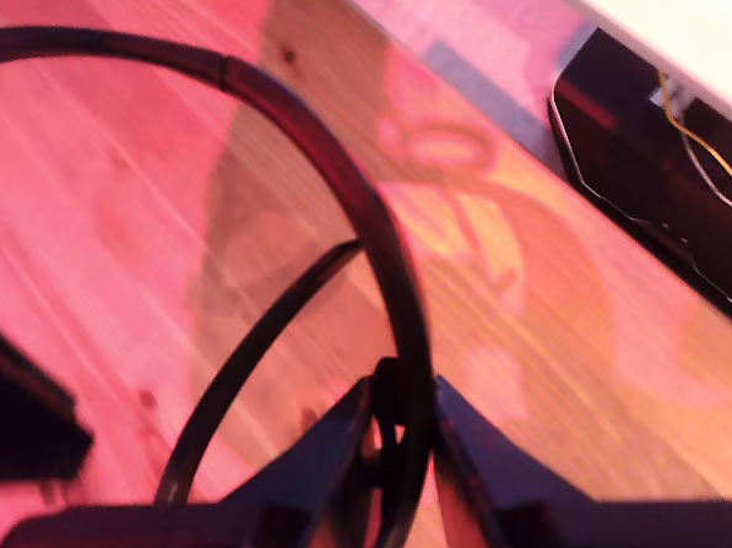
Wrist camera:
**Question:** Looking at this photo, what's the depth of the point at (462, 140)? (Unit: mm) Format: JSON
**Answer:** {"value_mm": 225}

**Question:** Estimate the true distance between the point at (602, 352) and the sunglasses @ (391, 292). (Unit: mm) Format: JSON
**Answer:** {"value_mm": 127}

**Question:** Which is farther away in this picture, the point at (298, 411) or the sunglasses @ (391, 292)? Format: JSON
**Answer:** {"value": "point at (298, 411)"}

